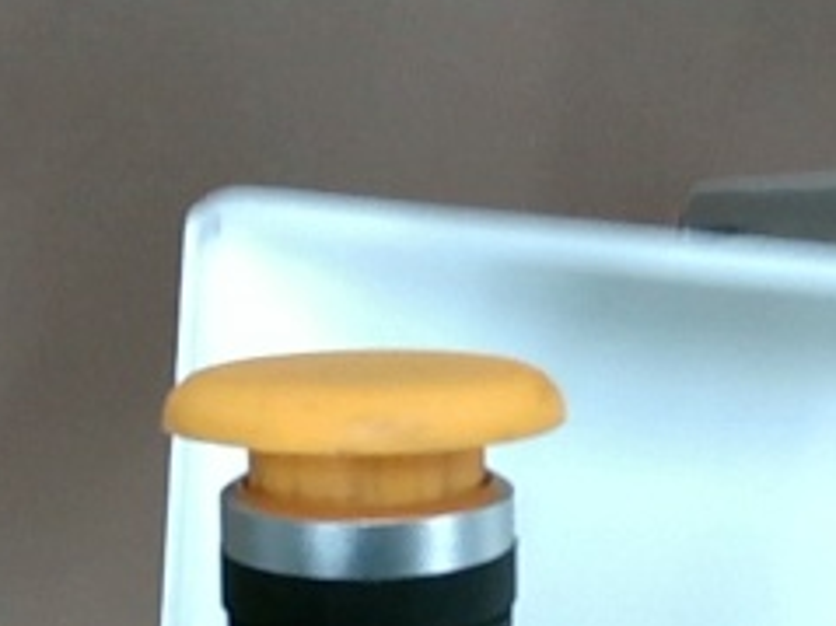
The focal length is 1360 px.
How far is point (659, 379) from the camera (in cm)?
25.6
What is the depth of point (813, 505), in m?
0.262
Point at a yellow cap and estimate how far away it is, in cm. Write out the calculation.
Position in the image: (344, 431)
Edges: (194, 440), (551, 427)
Size in the image = sqrt((551 - 194)^2 + (440 - 427)^2) = 357 px
Physical size ≈ 3.4 cm
Depth = focal length * physical size / size in the image = 1360 * 3.4 / 357 = 13.0 cm
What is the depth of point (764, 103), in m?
0.462
